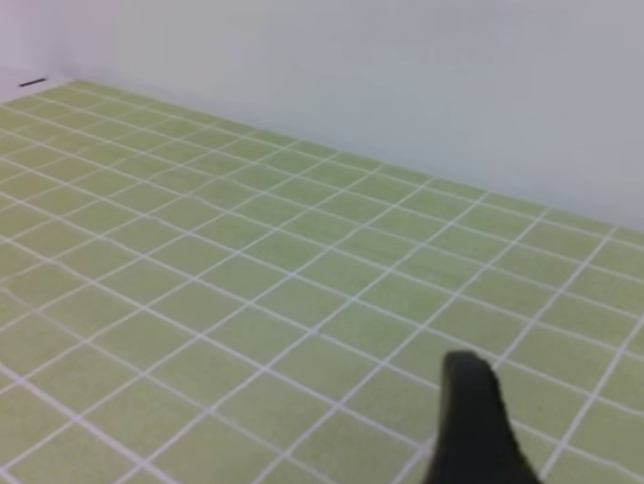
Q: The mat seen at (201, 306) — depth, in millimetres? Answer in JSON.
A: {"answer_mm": 422}
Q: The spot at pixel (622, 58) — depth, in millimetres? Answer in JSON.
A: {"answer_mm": 458}
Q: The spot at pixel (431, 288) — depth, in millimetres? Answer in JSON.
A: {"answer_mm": 433}
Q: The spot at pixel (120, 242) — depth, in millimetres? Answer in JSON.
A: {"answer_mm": 492}
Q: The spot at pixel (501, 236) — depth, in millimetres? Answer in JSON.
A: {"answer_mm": 488}
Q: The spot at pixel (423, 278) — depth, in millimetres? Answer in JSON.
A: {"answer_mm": 443}
